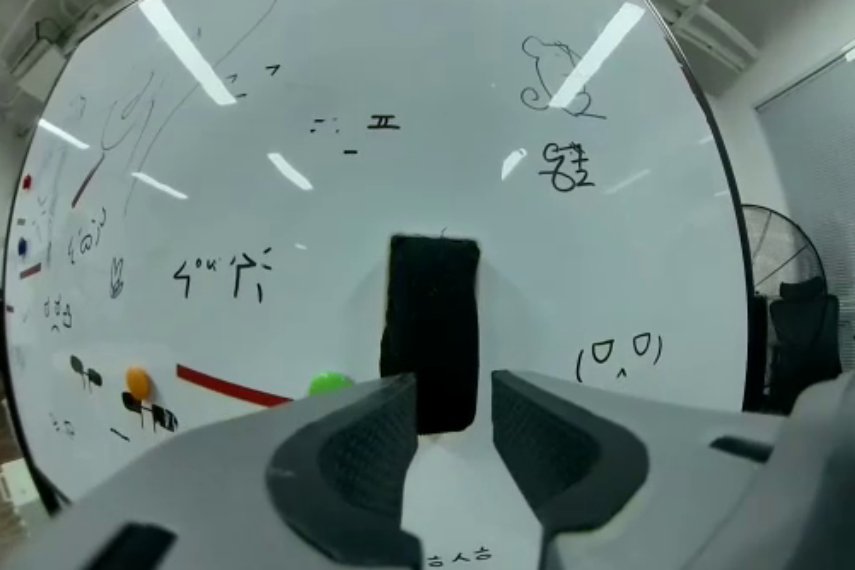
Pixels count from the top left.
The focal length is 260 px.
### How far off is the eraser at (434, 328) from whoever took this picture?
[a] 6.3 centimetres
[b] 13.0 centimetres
b

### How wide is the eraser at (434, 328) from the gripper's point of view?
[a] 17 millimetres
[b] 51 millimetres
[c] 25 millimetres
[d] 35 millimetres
b

